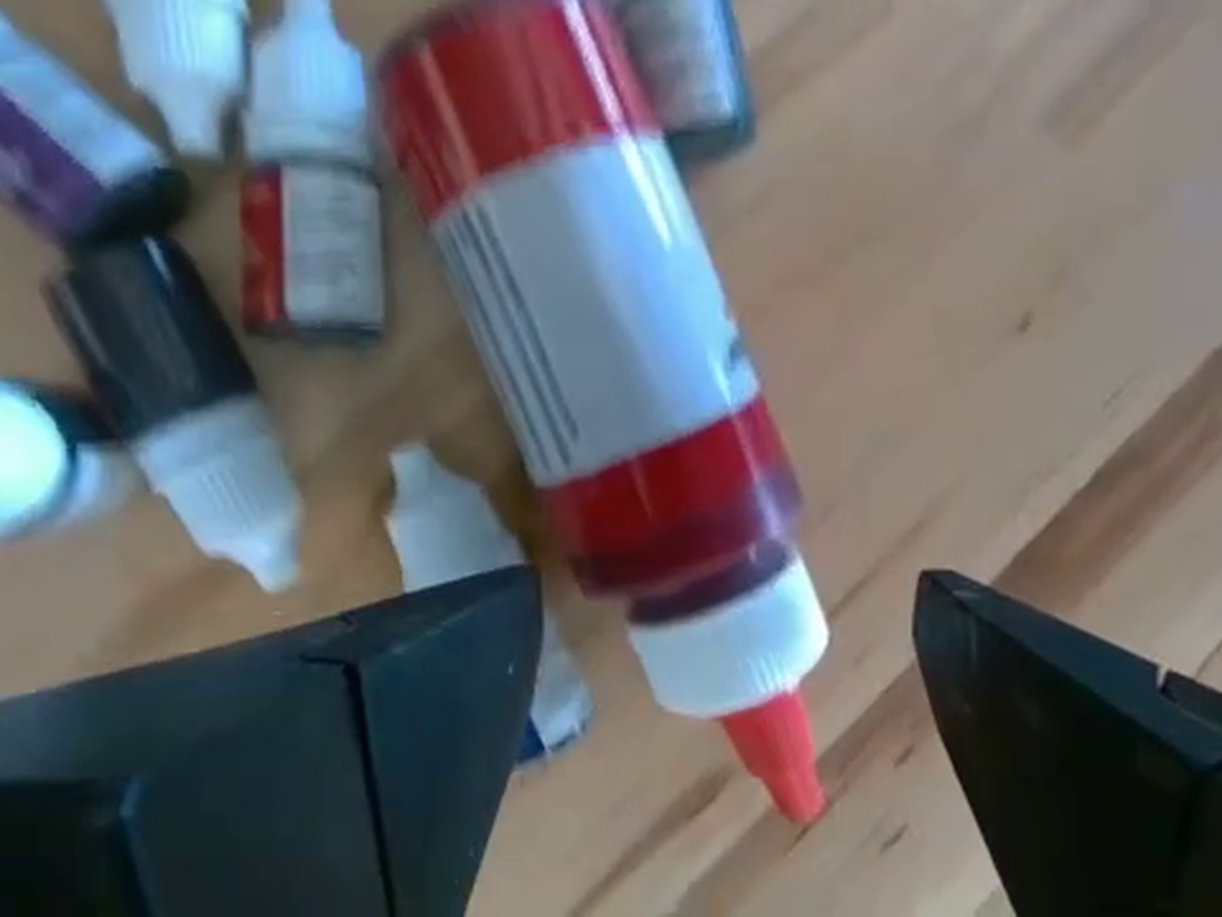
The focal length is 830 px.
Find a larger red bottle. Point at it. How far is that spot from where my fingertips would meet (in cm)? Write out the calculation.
Where the fingertips would meet: at (742, 601), depth ~ 10.9 cm
Larger red bottle: at (571, 304), depth ~ 10.1 cm
Forward = object depth - fingertip depth = 10.1 - 10.9 = -0.8 cm
Right of the fingertips ~ -2.2 cm
Down from the fingertips ~ -3.7 cm
Distance = sqrt(forward**2 + right**2 + down**2) = sqrt((-0.8)**2 + (-2.2)**2 + (-3.7)**2) = 4.4 cm
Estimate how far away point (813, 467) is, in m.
0.143
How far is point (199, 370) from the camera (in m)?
0.109
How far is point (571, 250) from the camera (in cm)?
10.0
